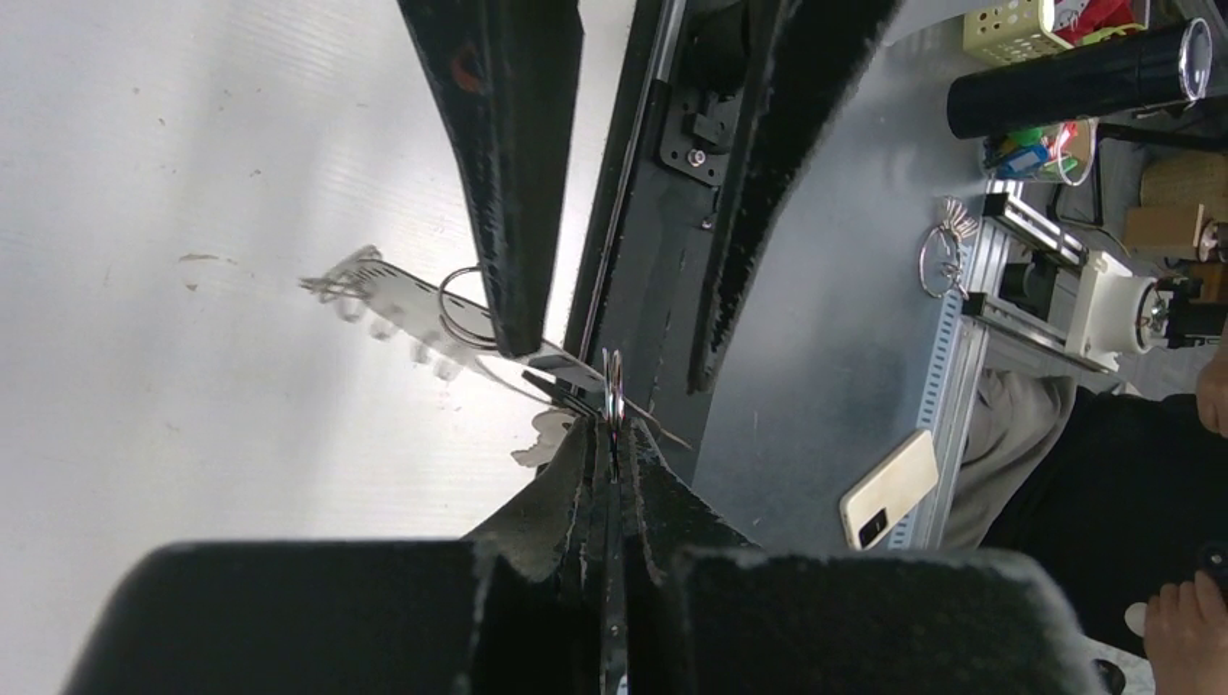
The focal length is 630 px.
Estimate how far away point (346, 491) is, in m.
0.395
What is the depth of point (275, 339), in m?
0.364
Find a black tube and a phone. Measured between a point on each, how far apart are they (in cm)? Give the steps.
Black tube: at (1140, 71), depth ≈ 56.2 cm
Phone: at (901, 478), depth ≈ 71.7 cm
Offset across the image ≈ 42.5 cm
Depth offset = 71.7 − 56.2 = 15.5 cm
Total distance = √(offset across the image² + depth offset²) = √(42.5² + 15.5²) = 45.2 cm
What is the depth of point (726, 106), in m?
0.517
